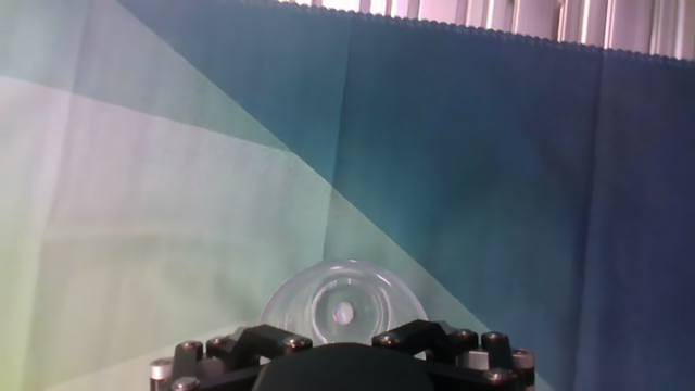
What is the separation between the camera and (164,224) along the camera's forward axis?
0.37 metres

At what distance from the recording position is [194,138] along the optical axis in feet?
1.23

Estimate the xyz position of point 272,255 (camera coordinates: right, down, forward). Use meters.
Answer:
(-0.059, 0.048, 0.368)

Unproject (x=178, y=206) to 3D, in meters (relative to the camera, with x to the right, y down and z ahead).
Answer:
(-0.129, 0.012, 0.369)

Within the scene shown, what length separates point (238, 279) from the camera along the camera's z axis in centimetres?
36.5

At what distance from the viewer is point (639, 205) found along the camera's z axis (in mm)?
380

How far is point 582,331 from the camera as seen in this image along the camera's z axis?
0.37m

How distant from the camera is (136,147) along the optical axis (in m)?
0.37

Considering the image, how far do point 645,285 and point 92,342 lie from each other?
41.3cm

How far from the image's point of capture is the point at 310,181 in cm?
37.4

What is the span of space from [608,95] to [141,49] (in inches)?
14.41

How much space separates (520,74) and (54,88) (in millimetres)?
360

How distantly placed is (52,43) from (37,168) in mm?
97

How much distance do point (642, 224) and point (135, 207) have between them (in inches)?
15.17

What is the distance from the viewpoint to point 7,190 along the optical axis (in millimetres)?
367

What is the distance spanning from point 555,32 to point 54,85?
0.39 m

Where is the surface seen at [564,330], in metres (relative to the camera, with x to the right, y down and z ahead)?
(0.160, 0.104, 0.369)

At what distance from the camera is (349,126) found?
1.244 feet
